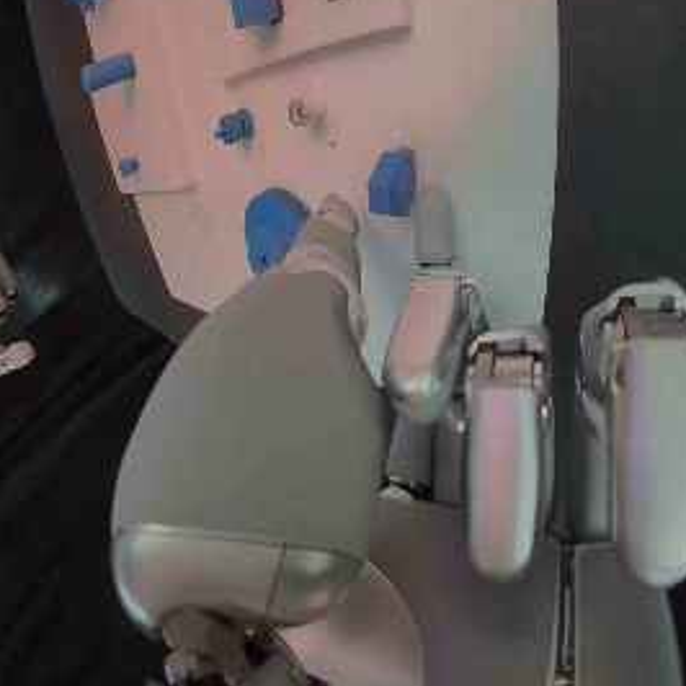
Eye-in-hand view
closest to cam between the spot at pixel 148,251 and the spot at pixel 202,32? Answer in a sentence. When the spot at pixel 148,251 and the spot at pixel 202,32 are compared by distance to the camera, the closer is the spot at pixel 202,32.
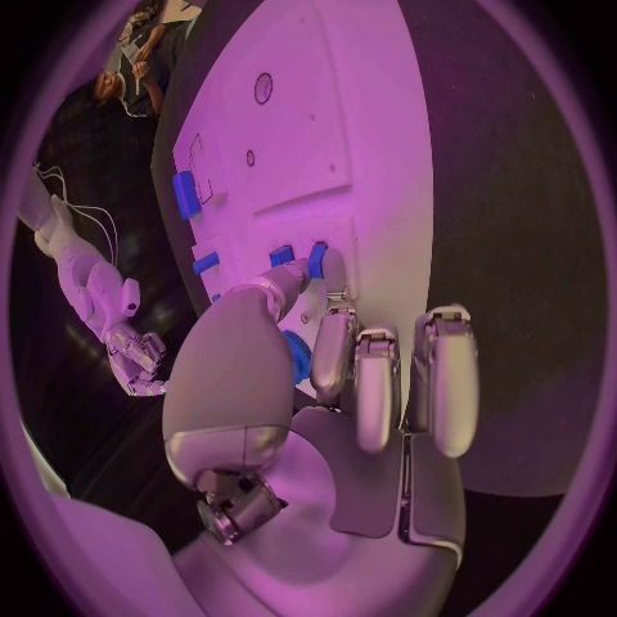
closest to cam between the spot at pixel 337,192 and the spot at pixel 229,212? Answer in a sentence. When the spot at pixel 337,192 and the spot at pixel 229,212 are compared by distance to the camera, the closer is the spot at pixel 337,192.
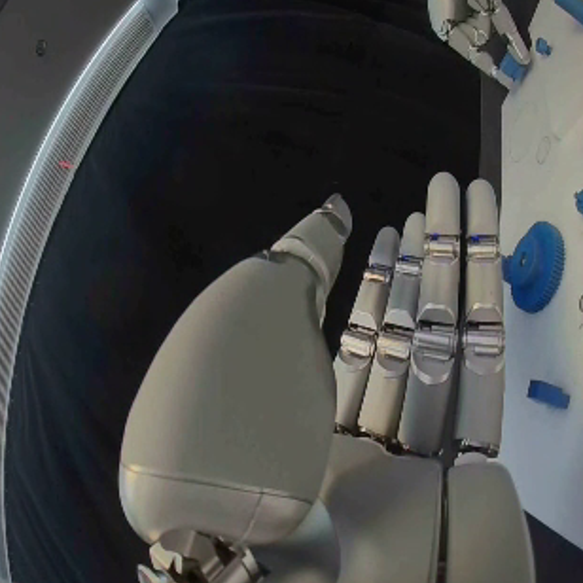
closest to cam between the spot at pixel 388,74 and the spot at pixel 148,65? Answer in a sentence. When the spot at pixel 388,74 and the spot at pixel 148,65 are compared by distance to the camera, the closer is the spot at pixel 388,74.
